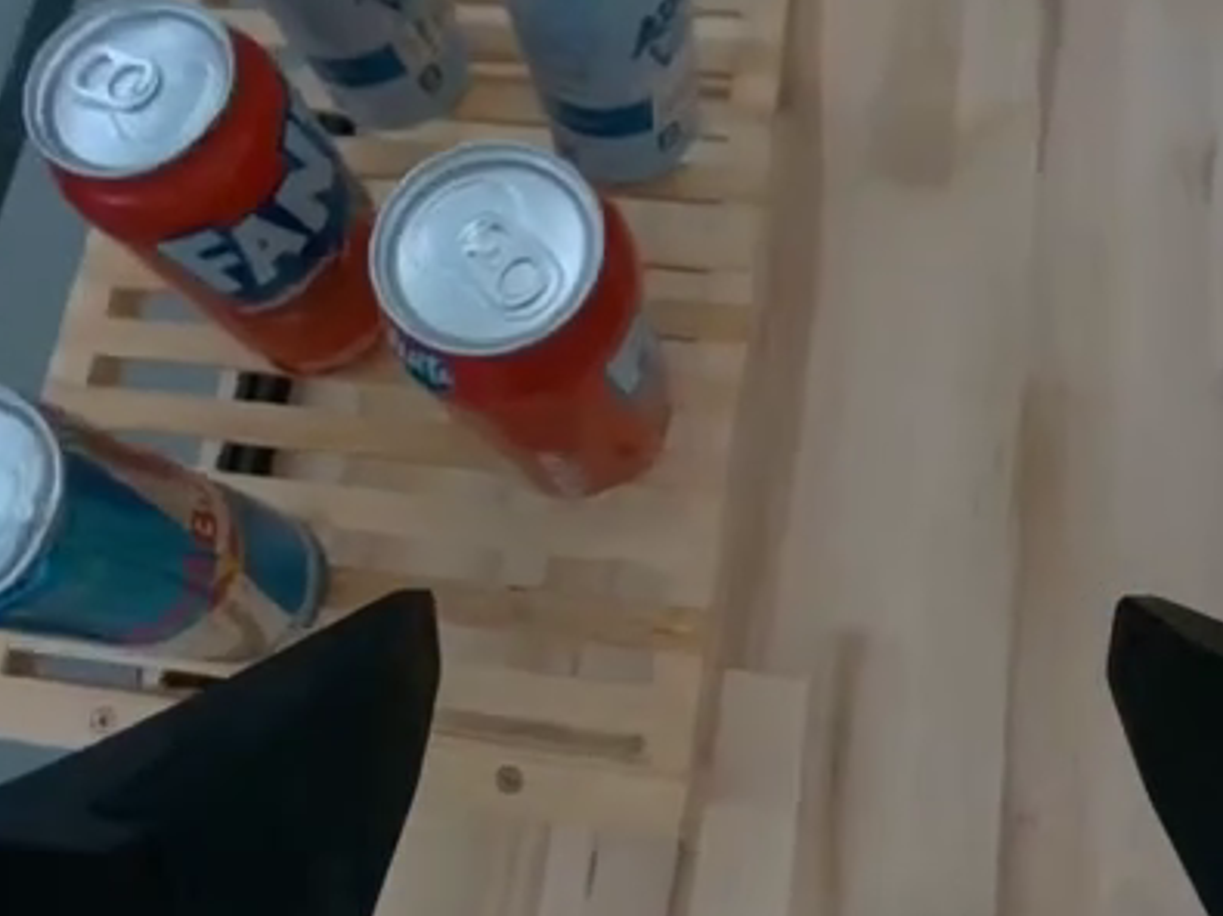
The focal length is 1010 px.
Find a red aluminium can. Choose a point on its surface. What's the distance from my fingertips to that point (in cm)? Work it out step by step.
Where the fingertips would meet: pixel (802, 653), depth ≈ 11.0 cm
Red aluminium can: pixel (196, 168), depth ≈ 24.6 cm
Ahead = object depth − fingertip depth = 24.6 − 11.0 = 13.6 cm
Right of the fingertips ≈ -13.7 cm
Down from the fingertips ≈ -9.5 cm
Distance = √(ahead² + right² + down²) = √(13.6² + (-13.7)² + (-9.5)²) = 21.5 cm
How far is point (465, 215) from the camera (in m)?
0.231
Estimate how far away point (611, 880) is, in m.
0.463
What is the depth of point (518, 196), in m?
0.232
